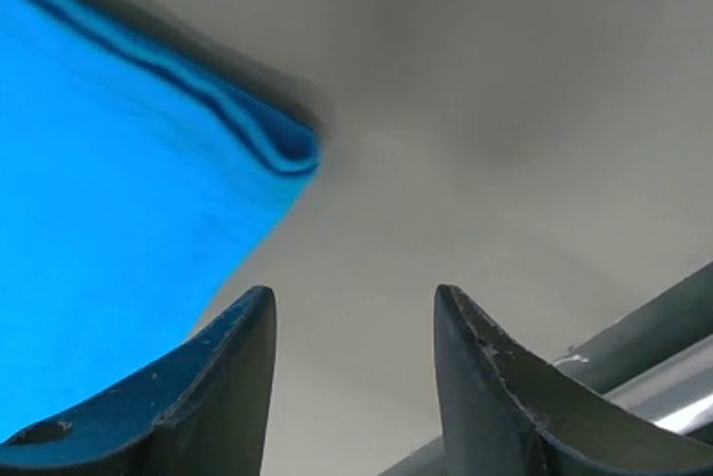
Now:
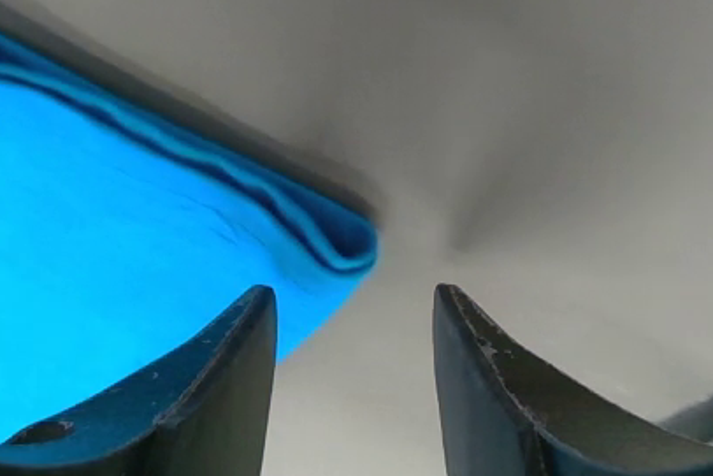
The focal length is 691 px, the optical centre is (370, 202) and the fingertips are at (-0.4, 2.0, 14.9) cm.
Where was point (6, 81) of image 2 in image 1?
out of view
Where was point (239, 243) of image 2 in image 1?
[185, 149]
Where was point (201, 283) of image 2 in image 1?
[147, 196]
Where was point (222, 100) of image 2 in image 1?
[174, 1]
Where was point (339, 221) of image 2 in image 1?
[283, 125]
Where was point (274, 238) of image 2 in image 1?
[220, 141]
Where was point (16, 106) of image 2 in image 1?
out of view
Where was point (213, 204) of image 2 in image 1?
[162, 108]
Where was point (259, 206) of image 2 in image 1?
[206, 108]
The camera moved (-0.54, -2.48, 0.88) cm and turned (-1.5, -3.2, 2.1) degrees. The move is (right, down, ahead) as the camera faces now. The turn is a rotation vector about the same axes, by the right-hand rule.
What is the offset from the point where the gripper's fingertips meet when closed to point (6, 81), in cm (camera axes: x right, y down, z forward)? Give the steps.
Match in image 1: out of view, so can't triangulate
Estimated depth ~ 13.6 cm
Right of the camera = (x - centre x) * depth / focal length = (6 - 370) * 13.6 / 691 = -7.2 cm
Down from the camera = (y - centre y) * depth / focal length = (81 - 202) * 13.6 / 691 = -2.4 cm
Offset = (right, down, depth) - fingertips = (-7.2, -2.4, 13.6) - (-0.4, 2.0, 14.9) = (-6.8, -4.4, -1.3) cm
Between the fingers? no
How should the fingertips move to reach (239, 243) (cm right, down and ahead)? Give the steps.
Match in image 1: (185, 149)
Lens distortion: small
Corrected for the turn = (185, 149) rotated by (1.5, 3.2, -2.1) degrees = (223, 138)
Disparity in y = 138 - 243 = -105 px
Pixels from centre = 138 - 202 = -64 px
Depth = (focal length * move down - pixels from centre * move ahead) / disparity = (691 * (-2.48) - (-64) * 0.88) / (-105) = (-1713.68 - (-56.32)) / (-105) = -1657.36 / (-105) = 15.8 cm
Right of the camera = (x - centre x) * depth / focal length = (239 - 370) * 15.8 / 691 = -3.0 cm
Down from the camera = (y - centre y) * depth / focal length = (243 - 202) * 15.8 / 691 = 0.9 cm
Offset = (right, down, depth) - fingertips = (-3.0, 0.9, 15.8) - (-0.4, 2.0, 14.9) = (-2.6, -1.1, 0.9) cm
Between the fingers? maybe
